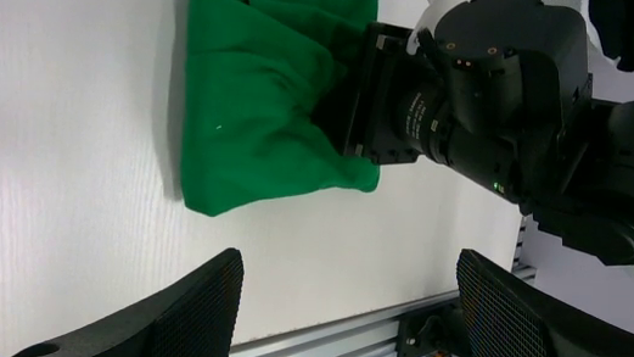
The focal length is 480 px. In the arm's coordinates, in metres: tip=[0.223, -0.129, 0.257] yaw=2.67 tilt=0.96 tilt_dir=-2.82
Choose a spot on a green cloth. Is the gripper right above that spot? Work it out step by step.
Green cloth: at (280, 14)
Going straight down, the gripper lands at: (87, 162)
Offset right in the image ≈ 0.138 m
Offset up in the image ≈ 0.103 m
Image right, in the arm's axes = (cos(yaw), sin(yaw)) = (cos(2.67), sin(2.67)) = (-0.891, 0.454)
Image up, in the arm's axes = (-sin(yaw), cos(yaw)) = (-0.454, -0.891)
Move = offset right × image right + offset up × image up = 0.138 × (-0.891, 0.454) + 0.103 × (-0.454, -0.891) = (-0.170, -0.029) m
Goal = tip + move = (0.223, -0.129) + (-0.170, -0.029) = (0.053, -0.158) m
Length of the move = √((-0.170)² + (-0.029)²) = 0.172 m
Lined up (within 0.02 m)? 0.172 ≥ 0.02, so no
